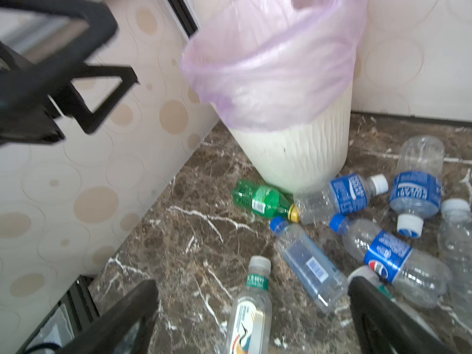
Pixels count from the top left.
Question: Starting above the green plastic bottle at column 262, row 199, does the gripper need to move right in the image to reach the blue-capped bottle at column 417, row 186?
A: no
B: yes
Answer: B

Question: In the camera's view, which way, left or right, should the blue-capped bottle at column 417, row 186 be pushed to move it away from the gripper?
A: right
B: left
Answer: A

